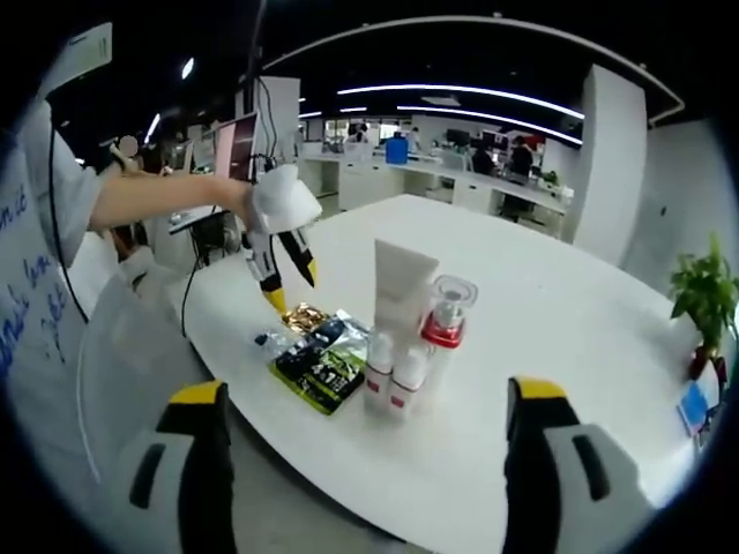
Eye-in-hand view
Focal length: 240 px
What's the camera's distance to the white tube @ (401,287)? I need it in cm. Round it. Roughly 21 centimetres.
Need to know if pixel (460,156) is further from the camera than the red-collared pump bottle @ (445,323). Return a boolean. True
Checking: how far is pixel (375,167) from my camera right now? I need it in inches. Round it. Its depth is about 106 inches.
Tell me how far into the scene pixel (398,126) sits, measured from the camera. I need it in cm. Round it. Pixel (398,126) sits about 473 centimetres away.
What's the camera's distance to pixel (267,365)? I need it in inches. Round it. Its depth is about 12 inches.
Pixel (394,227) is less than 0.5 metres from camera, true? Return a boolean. False
